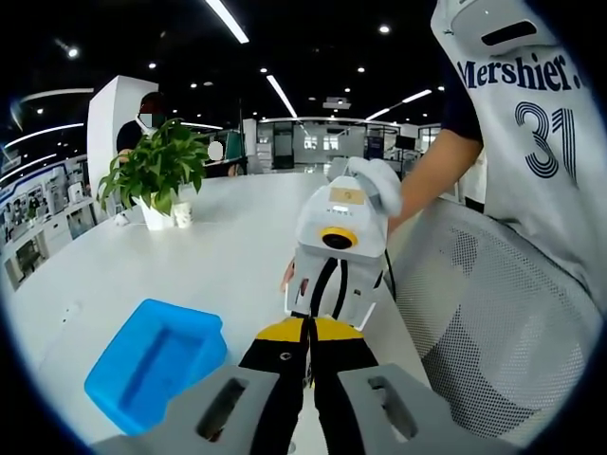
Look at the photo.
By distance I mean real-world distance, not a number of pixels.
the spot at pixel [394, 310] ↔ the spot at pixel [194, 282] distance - 13.0 in
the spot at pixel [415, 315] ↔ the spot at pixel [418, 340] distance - 1.6 in
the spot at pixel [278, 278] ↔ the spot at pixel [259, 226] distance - 10.2 in
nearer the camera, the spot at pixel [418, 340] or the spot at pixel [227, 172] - the spot at pixel [418, 340]
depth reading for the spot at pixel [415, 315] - 9.3 in
